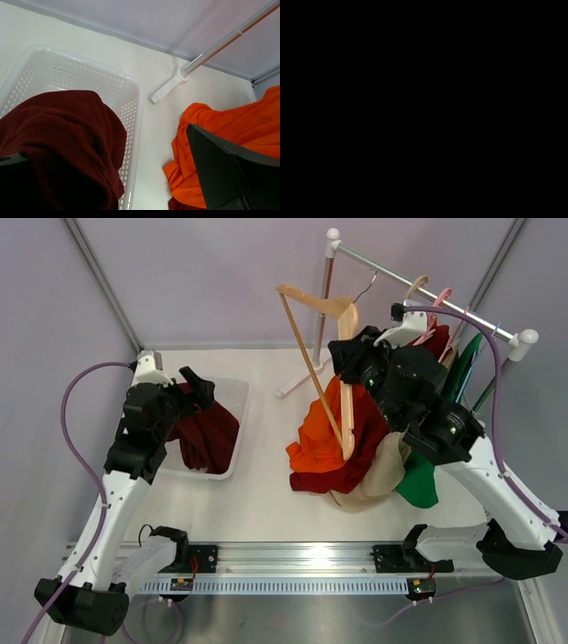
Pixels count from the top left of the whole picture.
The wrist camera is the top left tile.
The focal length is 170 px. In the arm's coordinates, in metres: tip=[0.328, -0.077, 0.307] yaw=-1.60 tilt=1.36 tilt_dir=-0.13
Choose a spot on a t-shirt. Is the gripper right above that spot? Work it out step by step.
T-shirt: pixel (61, 140)
Going straight down, the gripper lands at: (86, 167)
Gap right in the image ~ -0.058 m
Gap up in the image ~ -0.022 m, ignoring height (the point only appears above the landing spot because of the viewpoint)
Image right, in the arm's axes = (cos(yaw), sin(yaw)) = (cos(-1.60), sin(-1.60)) = (-0.029, -1.000)
Image up, in the arm's axes = (-sin(yaw), cos(yaw)) = (1.000, -0.029)
Move = gap right * image right + gap up * image up = -0.058 * (-0.029, -1.000) + (-0.022) * (1.000, -0.029) = (-0.020, 0.059) m
Target = tip + move = (0.328, -0.077) + (-0.020, 0.059) = (0.308, -0.018) m
Length of the move = sqrt((-0.020)**2 + 0.059**2) = 0.062 m
Lined up (within 0.02 m)? 0.062 >= 0.02, so no
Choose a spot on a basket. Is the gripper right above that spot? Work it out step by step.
Basket: pixel (79, 74)
Going straight down, the gripper lands at: (86, 167)
Gap right in the image ~ -0.054 m
Gap up in the image ~ 0.199 m
Image right, in the arm's axes = (cos(yaw), sin(yaw)) = (cos(-1.60), sin(-1.60)) = (-0.029, -1.000)
Image up, in the arm's axes = (-sin(yaw), cos(yaw)) = (1.000, -0.029)
Move = gap right * image right + gap up * image up = -0.054 * (-0.029, -1.000) + 0.199 * (1.000, -0.029) = (0.201, 0.048) m
Target = tip + move = (0.328, -0.077) + (0.201, 0.048) = (0.529, -0.029) m
Length of the move = sqrt(0.201**2 + 0.048**2) = 0.207 m
Lined up (within 0.02 m)? 0.207 >= 0.02, so no
